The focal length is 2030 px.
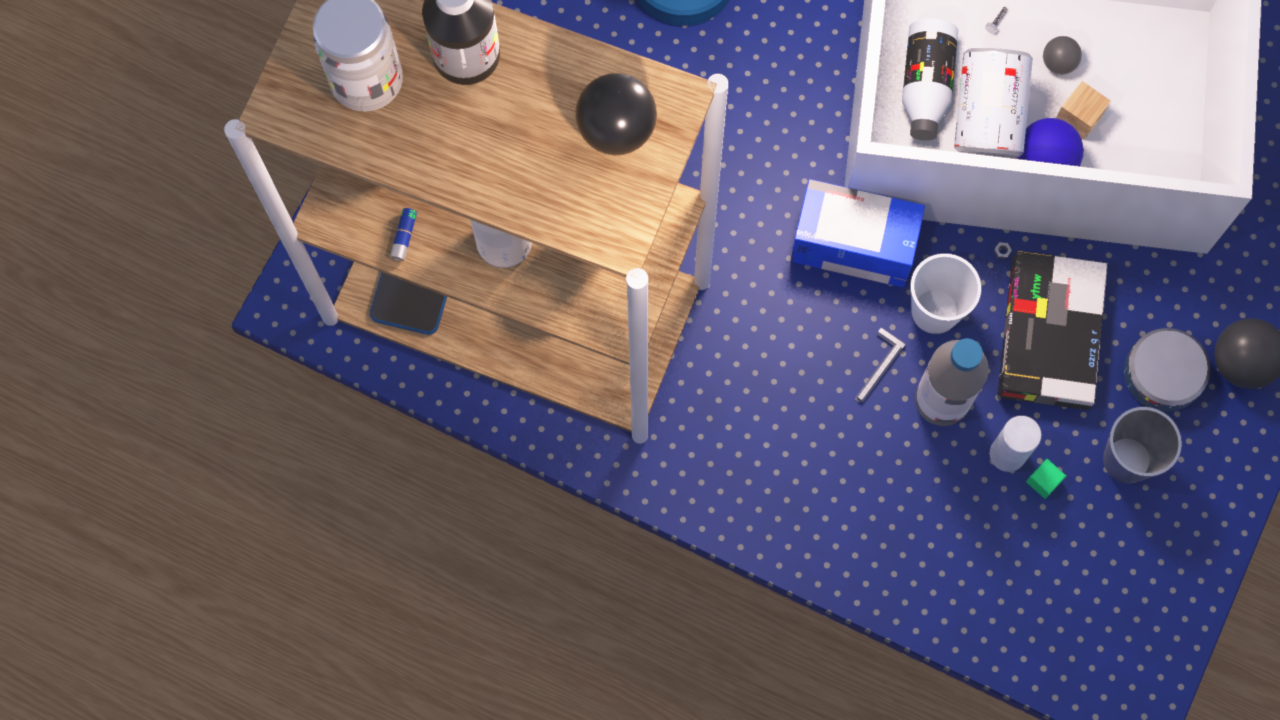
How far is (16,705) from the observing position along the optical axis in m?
2.91

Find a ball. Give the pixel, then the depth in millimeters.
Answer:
[616, 114], 1618 millimeters

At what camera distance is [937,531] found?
2.12 meters

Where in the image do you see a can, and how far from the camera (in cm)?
(993, 102), 214.1 cm

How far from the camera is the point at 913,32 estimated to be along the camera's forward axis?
7.332 feet

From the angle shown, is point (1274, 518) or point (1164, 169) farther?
point (1274, 518)

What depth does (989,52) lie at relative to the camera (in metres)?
2.14

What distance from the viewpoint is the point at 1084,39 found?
2.28 m

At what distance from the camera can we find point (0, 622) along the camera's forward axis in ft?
9.66

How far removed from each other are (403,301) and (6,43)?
1.34 m

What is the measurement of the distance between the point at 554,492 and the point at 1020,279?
1.02m

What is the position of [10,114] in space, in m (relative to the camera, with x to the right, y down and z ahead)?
(-0.984, -0.384, 3.167)

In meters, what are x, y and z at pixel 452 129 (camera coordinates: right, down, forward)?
(-0.156, -0.192, 1.684)

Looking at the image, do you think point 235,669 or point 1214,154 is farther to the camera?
point 235,669

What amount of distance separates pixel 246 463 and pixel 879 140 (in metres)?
1.21

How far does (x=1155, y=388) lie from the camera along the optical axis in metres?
2.13

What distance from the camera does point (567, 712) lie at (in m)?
2.91

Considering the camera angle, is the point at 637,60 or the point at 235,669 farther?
the point at 235,669

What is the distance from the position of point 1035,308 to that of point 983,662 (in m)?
0.38
